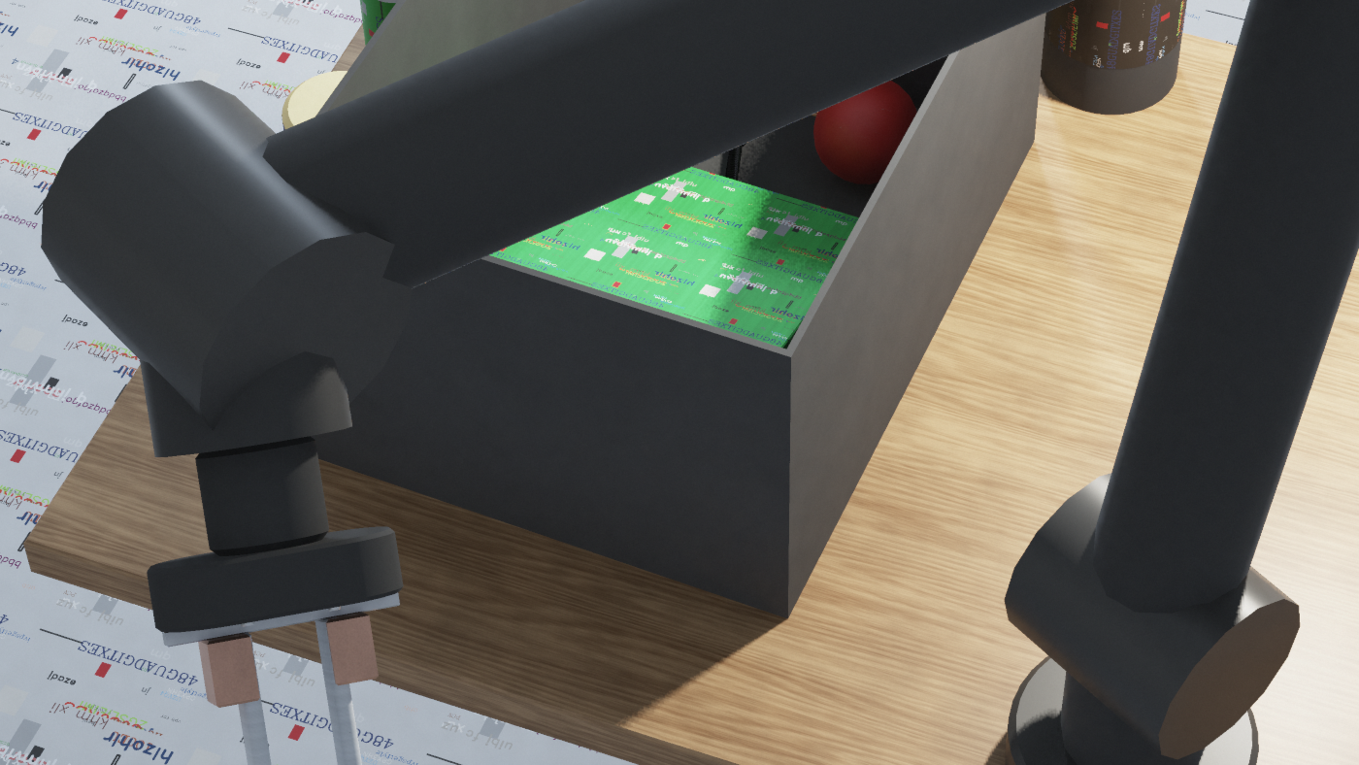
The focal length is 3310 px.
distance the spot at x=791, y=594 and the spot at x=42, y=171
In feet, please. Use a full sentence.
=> The actual distance between the spot at x=791, y=594 and the spot at x=42, y=171 is close to 4.5 feet.
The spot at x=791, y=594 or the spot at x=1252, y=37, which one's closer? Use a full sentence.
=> Of the spot at x=1252, y=37 and the spot at x=791, y=594, nearest the camera position is the spot at x=1252, y=37.
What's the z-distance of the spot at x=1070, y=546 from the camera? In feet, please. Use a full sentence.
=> The camera sees the spot at x=1070, y=546 at a depth of 5.3 feet.
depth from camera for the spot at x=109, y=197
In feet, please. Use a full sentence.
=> From where the picture was taken, the spot at x=109, y=197 is about 4.1 feet away.
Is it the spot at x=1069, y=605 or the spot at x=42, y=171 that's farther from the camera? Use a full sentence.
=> When the spot at x=1069, y=605 and the spot at x=42, y=171 are compared by camera distance, the farther is the spot at x=42, y=171.
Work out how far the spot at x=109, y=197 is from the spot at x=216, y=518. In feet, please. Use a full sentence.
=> Going straight from the spot at x=109, y=197 to the spot at x=216, y=518 covers 0.4 feet.
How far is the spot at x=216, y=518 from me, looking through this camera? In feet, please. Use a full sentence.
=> Relative to the camera, the spot at x=216, y=518 sits at a depth of 4.2 feet.
